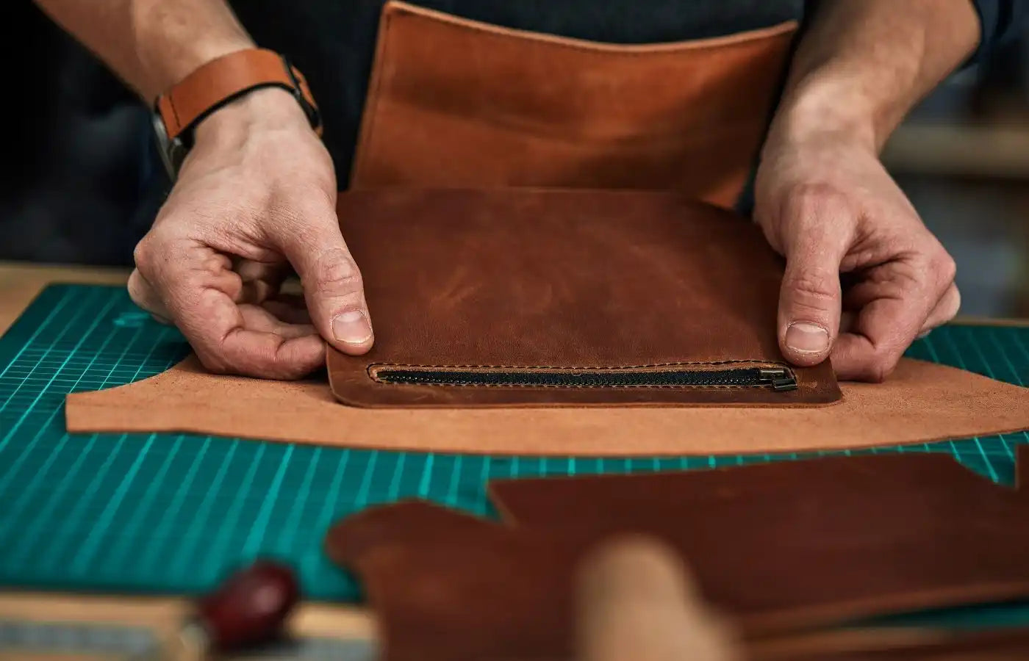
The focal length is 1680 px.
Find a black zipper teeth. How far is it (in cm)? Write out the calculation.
Location: (594, 376)
Endpoints: (375, 376), (794, 380)
Apparent size = √((794 − 375)² + (380 − 376)²) = 419 px
Real size ≈ 16.6 cm
Depth = focal length × real size ÷ apparent size = 1680 × 16.6 ÷ 419 = 66.6 cm
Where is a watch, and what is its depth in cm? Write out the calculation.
Location: (221, 94)
Endpoints: (153, 128), (293, 67)
Apparent size = √((293 − 153)² + (128 − 67)²) = 153 px
Real size ≈ 6.8 cm
Depth = focal length × real size ÷ apparent size = 1680 × 6.8 ÷ 153 = 74.7 cm
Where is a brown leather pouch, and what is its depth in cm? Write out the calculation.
Location: (567, 305)
Endpoints: (365, 288), (830, 366)
Apparent size = √((830 − 365)² + (366 − 288)²) = 471 px
Real size ≈ 19.3 cm
Depth = focal length × real size ÷ apparent size = 1680 × 19.3 ÷ 471 = 68.8 cm
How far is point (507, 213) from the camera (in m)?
0.733
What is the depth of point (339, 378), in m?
0.657
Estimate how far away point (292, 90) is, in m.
0.752
